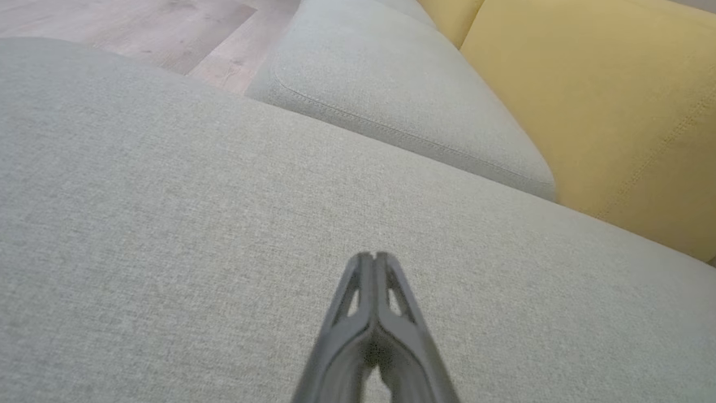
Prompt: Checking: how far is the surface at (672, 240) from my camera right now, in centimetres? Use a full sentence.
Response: The z-distance from the camera to the surface at (672, 240) is 66.9cm.

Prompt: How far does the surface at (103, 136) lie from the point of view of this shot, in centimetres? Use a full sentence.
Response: The surface at (103, 136) sits 27.6cm from the camera.

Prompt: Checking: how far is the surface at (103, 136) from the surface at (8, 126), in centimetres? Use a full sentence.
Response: Measured point to point, the surface at (103, 136) and the surface at (8, 126) are 5.3cm apart.

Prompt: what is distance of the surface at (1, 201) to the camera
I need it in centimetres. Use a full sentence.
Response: The distance between the lens and the surface at (1, 201) is 20.4cm.

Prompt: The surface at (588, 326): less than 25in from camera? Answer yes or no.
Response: Yes

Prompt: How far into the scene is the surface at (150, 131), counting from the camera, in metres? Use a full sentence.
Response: The camera is separated from the surface at (150, 131) by 0.298m.

